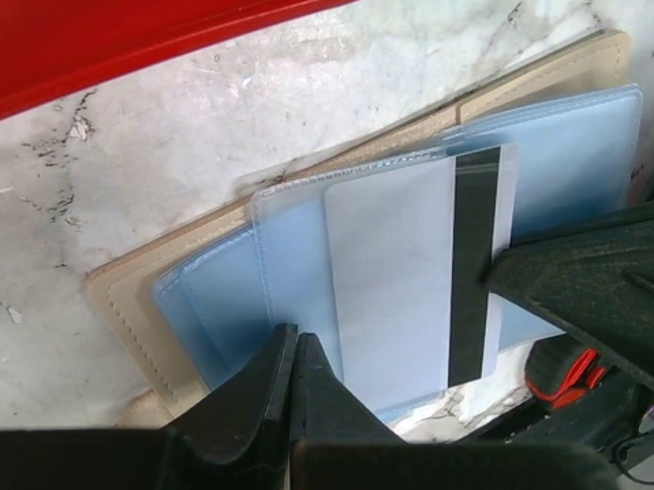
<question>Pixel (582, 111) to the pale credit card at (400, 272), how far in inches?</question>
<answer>2.5 in</answer>
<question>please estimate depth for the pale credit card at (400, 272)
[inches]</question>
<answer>6.0 in</answer>
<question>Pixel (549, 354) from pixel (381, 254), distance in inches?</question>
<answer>4.5 in</answer>
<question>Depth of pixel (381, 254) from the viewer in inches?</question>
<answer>5.8 in</answer>
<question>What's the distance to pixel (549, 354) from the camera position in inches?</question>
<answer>8.6 in</answer>
